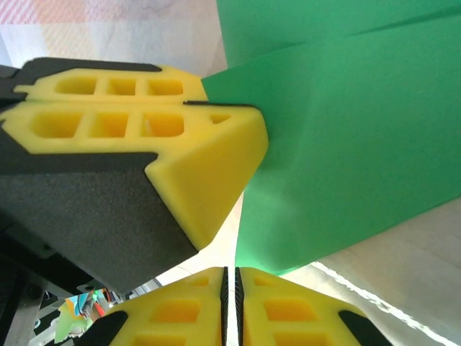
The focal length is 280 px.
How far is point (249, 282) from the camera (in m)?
0.077
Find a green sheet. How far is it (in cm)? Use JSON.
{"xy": [361, 109], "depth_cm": 6.5}
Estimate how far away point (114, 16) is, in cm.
14.2
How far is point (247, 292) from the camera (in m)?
0.071
